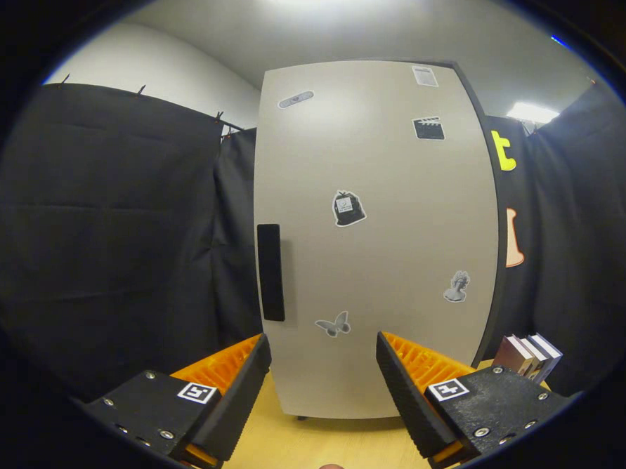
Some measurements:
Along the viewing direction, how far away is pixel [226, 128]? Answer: 1.30 m
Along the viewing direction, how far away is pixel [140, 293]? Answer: 0.74 m
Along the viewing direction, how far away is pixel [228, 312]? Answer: 0.99 m
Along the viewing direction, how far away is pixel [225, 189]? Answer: 1.11 m
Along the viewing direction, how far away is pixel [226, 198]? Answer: 1.09 m
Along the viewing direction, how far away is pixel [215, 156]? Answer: 1.17 m
